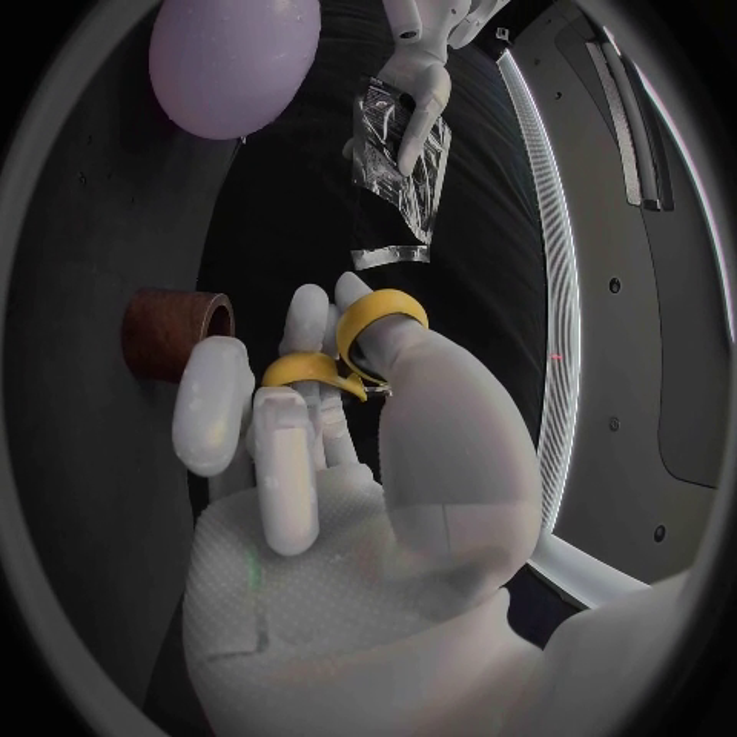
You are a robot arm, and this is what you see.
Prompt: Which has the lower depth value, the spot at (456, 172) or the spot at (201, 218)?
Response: the spot at (201, 218)

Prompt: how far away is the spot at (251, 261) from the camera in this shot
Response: 56.1cm

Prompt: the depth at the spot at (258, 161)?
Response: 52.9cm

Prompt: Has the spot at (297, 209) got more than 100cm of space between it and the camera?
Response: no

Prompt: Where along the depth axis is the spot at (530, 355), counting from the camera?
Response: 99.4cm

